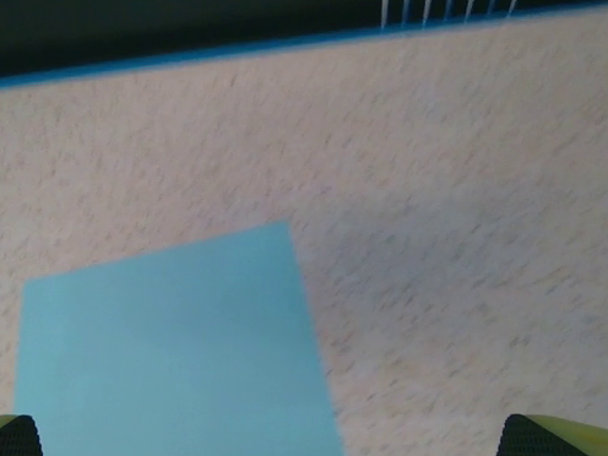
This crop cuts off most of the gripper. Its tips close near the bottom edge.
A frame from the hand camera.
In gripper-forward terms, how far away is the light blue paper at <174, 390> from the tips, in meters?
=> about 0.152 meters
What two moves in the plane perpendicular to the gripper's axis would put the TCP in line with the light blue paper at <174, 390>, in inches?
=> 2.1 inches left / 4.8 inches down
